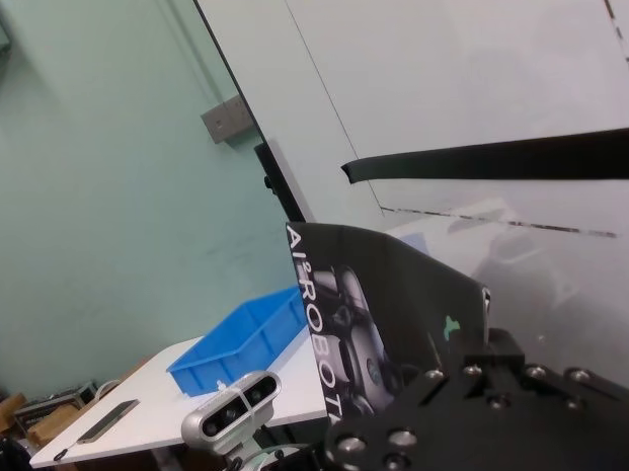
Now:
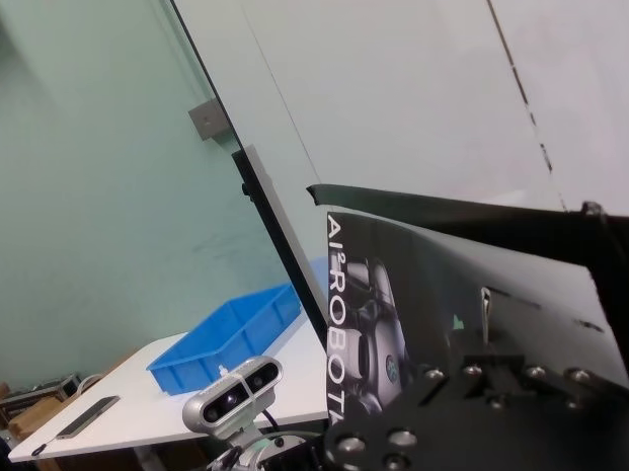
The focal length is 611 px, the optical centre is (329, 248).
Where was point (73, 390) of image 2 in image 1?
[90, 397]
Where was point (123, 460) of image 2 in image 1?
[143, 462]
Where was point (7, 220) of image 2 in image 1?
[22, 229]
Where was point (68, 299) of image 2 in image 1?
[83, 306]
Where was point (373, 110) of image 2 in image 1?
[428, 68]
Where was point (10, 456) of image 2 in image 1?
[32, 462]
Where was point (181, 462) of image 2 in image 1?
[200, 465]
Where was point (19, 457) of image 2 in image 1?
[41, 462]
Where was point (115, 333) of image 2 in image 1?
[131, 339]
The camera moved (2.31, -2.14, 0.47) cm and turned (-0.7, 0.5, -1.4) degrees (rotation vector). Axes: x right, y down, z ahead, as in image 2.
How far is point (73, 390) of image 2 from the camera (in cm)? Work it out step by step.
In image 1: (90, 397)
Lens distortion: small
Without the rotation = (90, 397) rotated by (0.7, -0.5, 1.4) degrees = (81, 384)
Disparity in x = 81 − 73 = 8 px, too small to triangulate
Depth ≈ 218.4 cm
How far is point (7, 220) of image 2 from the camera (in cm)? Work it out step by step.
In image 1: (22, 229)
Lens distortion: small
Without the rotation = (22, 229) rotated by (0.7, -0.5, 1.4) degrees = (16, 214)
Disparity in x = 16 − 7 = 9 px, too small to triangulate
Depth ≈ 204.4 cm
